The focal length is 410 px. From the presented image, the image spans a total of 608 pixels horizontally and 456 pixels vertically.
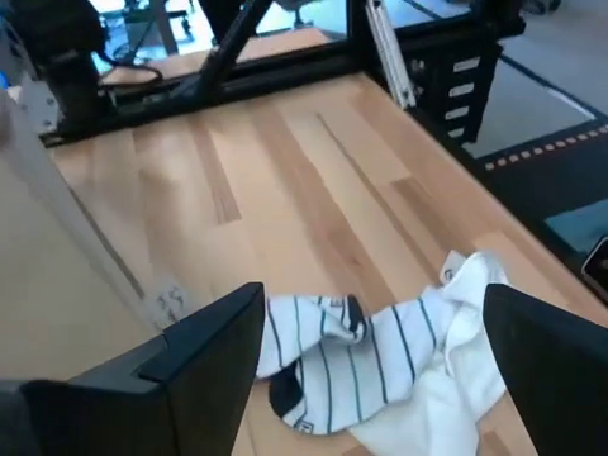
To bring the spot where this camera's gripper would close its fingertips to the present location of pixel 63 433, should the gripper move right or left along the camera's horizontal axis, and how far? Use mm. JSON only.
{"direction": "left", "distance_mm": 42}

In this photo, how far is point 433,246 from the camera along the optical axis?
349mm

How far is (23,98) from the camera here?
0.50 meters

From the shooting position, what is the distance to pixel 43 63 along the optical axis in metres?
0.45

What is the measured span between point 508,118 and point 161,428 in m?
2.06

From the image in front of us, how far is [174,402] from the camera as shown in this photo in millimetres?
62

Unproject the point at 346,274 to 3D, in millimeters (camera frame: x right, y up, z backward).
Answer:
(36, -38, -339)

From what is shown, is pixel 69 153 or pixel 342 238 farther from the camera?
pixel 69 153

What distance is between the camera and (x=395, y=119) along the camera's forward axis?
1.598ft

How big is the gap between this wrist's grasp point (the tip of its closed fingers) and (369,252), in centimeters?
24.7

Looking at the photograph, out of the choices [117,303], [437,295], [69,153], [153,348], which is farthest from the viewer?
[69,153]

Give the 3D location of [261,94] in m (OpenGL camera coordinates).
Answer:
(-0.055, 0.178, -0.553)

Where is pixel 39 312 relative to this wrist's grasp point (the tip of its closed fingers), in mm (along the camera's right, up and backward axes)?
(-134, -17, -79)

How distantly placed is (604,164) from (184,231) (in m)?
1.75

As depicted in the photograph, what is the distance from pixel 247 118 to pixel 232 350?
46.7cm

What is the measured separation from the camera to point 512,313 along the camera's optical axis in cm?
8.7

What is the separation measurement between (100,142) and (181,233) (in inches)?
8.14

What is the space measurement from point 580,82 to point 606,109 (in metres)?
0.26

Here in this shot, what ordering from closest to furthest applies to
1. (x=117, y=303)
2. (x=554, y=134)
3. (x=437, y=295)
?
(x=117, y=303)
(x=437, y=295)
(x=554, y=134)

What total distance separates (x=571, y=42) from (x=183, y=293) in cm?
278.8

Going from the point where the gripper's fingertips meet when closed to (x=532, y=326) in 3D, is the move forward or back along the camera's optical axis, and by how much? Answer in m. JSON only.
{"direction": "back", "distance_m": 0.028}

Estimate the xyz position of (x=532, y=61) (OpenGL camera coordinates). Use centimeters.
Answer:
(126.0, 92.0, -216.1)

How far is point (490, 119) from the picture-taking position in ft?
5.95

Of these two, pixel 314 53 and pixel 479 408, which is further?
pixel 314 53

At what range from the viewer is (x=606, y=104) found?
1.80 meters

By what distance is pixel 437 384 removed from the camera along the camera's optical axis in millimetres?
247
